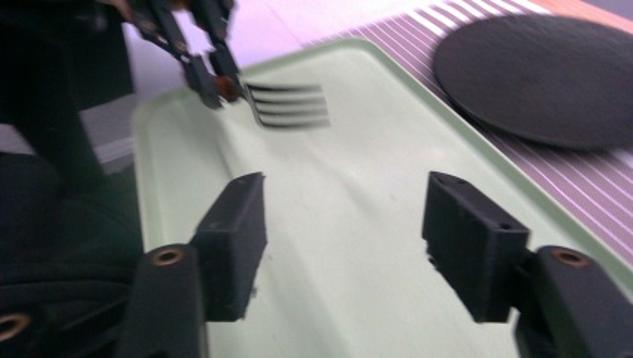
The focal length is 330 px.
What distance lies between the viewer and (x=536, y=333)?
6.4 cm

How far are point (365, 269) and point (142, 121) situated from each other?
10.10 inches

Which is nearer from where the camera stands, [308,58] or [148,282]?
[148,282]

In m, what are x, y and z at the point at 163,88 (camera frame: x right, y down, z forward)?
(-0.170, -0.102, 0.361)

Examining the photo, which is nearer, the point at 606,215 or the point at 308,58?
the point at 606,215

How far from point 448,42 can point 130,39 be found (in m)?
0.404

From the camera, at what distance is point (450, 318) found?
18.7 centimetres

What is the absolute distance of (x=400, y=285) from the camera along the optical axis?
202mm

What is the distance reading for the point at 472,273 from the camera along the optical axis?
0.079 m

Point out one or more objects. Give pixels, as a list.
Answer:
- fork tines (288, 105)

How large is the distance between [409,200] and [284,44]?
0.266m

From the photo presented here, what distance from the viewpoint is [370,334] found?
186mm

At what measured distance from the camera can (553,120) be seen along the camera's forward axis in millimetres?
265

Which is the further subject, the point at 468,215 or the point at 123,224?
the point at 123,224

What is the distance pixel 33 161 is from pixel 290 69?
0.258 meters

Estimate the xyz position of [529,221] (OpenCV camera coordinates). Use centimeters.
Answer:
(14.6, 2.8, 21.9)

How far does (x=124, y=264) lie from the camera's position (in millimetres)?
228

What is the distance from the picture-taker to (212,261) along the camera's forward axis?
0.073 meters
